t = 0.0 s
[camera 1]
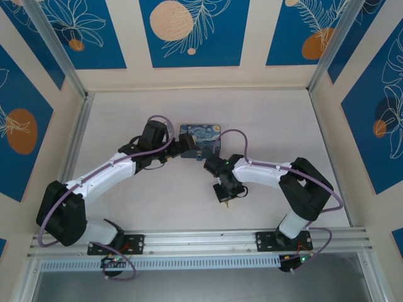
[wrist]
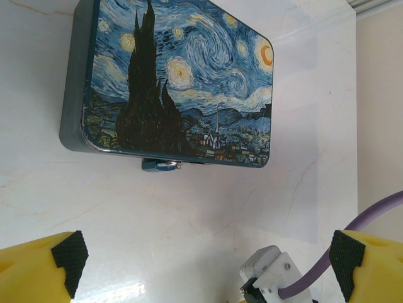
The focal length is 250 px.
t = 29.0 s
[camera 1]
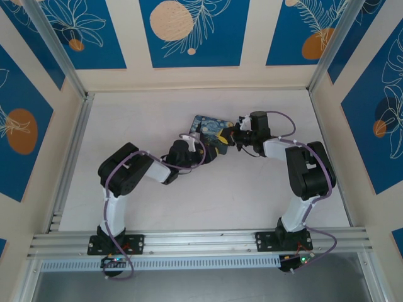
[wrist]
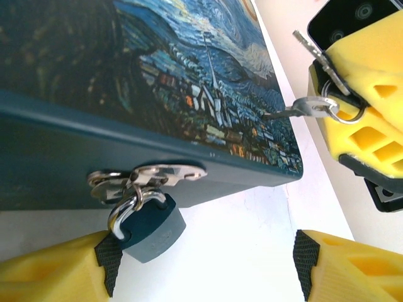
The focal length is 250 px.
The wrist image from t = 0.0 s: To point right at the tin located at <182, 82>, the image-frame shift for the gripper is up.
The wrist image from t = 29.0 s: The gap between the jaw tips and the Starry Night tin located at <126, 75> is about 6.9 cm.
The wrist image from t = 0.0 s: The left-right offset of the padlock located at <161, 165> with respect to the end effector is 3.8 cm left.
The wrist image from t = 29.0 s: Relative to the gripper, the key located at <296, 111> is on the right.
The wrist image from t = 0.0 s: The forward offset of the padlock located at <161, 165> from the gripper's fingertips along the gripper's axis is 12.0 cm.
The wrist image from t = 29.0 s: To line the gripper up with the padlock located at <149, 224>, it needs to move 1.9 cm left.
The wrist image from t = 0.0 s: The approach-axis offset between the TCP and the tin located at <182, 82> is 11.2 cm.
